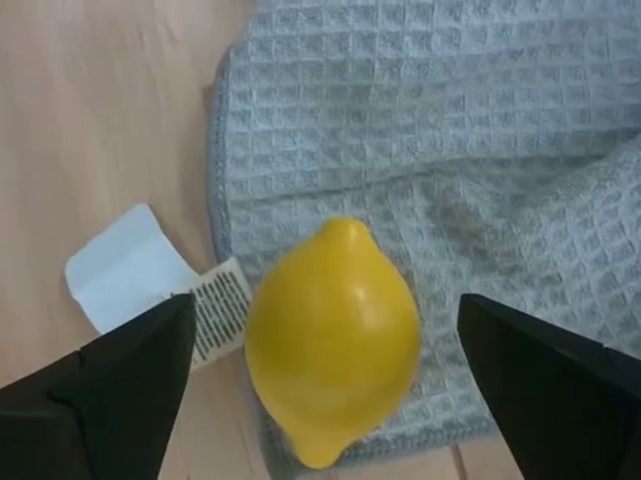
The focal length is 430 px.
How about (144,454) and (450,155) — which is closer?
(144,454)

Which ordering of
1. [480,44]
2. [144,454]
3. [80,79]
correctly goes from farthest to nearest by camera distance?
[80,79] > [480,44] > [144,454]

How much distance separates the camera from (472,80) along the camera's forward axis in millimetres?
124

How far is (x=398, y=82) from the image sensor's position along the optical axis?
125 mm

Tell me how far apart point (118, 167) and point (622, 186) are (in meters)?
0.15

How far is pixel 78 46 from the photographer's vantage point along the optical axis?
6.04 inches

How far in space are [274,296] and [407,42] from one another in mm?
79

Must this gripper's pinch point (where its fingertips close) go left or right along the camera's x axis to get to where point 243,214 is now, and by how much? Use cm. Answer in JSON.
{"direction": "left", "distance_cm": 2.9}

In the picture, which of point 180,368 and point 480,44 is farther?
point 480,44

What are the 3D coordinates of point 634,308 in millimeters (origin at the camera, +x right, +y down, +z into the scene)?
(90, 20, 128)

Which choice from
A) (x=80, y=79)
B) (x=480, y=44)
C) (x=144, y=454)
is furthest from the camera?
(x=80, y=79)

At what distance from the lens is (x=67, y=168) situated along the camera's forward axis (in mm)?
148

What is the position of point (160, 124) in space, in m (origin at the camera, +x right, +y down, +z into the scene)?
(-0.056, -0.040, 0.149)

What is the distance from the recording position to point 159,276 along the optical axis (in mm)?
131

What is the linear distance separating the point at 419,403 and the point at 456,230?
0.05 metres

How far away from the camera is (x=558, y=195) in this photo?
124mm

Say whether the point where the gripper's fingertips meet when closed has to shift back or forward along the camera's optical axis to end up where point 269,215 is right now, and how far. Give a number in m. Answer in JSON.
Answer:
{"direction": "forward", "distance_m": 0.026}

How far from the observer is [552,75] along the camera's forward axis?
0.13m

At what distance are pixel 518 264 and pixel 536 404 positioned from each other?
0.06 meters

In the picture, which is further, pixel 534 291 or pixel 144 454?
pixel 534 291

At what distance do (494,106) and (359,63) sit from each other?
4.1 centimetres

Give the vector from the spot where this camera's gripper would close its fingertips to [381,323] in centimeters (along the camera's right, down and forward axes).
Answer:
(0.9, 0.1, -0.8)

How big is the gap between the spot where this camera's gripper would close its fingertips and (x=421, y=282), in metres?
0.03

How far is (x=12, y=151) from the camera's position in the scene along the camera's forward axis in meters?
0.15

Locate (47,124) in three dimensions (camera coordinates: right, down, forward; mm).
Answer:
(-98, -42, 151)

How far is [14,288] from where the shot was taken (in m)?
0.14

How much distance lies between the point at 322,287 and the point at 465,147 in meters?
0.06
